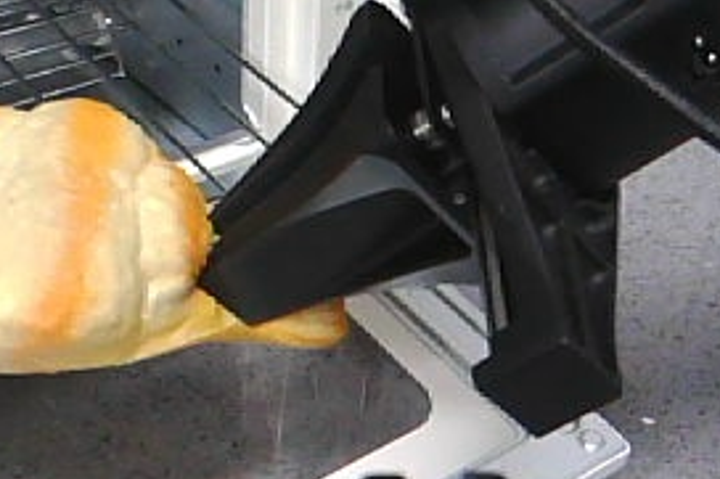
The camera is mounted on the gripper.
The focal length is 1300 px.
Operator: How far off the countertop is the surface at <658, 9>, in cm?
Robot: 18.5 cm
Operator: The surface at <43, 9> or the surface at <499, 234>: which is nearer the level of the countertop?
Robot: The surface at <43, 9>
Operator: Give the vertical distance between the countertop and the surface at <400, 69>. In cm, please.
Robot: 15.6 cm
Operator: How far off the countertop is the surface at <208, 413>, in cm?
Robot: 0.0 cm
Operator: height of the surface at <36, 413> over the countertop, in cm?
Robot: 0.0 cm
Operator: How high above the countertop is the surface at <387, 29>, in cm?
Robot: 15.9 cm
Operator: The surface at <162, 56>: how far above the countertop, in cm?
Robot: 4.9 cm
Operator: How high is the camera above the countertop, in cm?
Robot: 28.6 cm
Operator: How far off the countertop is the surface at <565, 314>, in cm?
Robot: 15.1 cm
